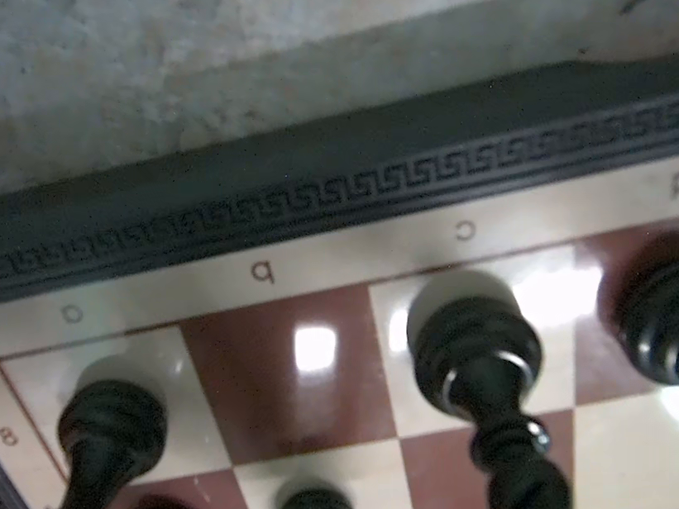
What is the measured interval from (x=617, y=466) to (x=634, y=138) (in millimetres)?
61

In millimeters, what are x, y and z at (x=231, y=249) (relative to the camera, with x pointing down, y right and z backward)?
(-1, -16, -83)

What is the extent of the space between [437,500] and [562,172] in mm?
64

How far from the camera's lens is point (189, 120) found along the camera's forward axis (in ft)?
0.29

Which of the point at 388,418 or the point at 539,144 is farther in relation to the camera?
the point at 388,418

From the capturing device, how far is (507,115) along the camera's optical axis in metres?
0.08

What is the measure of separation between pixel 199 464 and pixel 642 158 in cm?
8.7

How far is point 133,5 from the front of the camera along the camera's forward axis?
8.1 cm

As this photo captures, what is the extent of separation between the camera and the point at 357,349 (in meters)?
0.09

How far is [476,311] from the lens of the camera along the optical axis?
3.43 inches

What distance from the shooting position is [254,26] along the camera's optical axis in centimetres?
8.4

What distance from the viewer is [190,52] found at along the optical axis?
85 millimetres

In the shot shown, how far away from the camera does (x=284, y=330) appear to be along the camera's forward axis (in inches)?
3.54

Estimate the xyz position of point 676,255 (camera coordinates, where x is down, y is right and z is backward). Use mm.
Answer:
(0, 51, -87)

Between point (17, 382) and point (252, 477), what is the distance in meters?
0.04

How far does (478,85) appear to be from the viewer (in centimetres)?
8.7

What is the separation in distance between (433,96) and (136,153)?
4.9 centimetres

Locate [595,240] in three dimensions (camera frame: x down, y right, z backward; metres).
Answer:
(-0.002, 0.038, -0.085)
